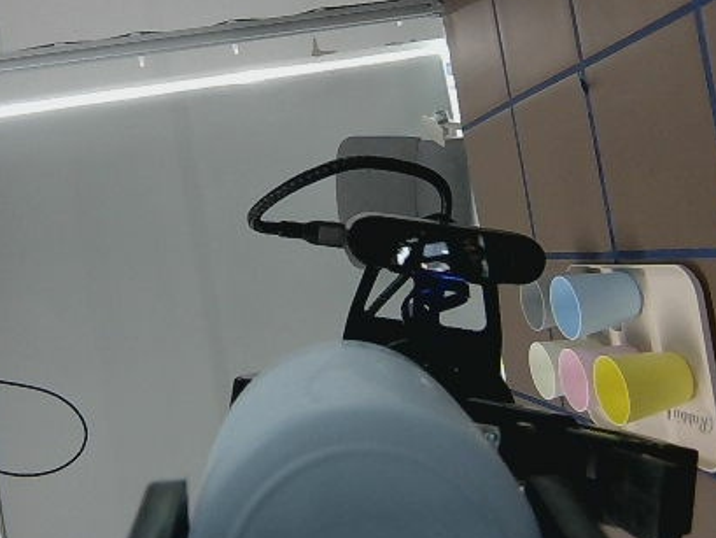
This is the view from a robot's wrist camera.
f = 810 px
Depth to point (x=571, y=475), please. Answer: 25.0 cm.
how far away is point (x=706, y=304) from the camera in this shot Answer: 86.4 cm.
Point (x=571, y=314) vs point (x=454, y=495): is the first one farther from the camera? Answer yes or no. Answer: Yes.
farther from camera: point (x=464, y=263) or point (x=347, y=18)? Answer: Point (x=347, y=18).
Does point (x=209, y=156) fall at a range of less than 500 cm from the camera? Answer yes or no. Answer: Yes.
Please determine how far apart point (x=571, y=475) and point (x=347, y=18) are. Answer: 134.9 cm.
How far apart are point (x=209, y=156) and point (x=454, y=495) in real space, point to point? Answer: 225.9 cm.
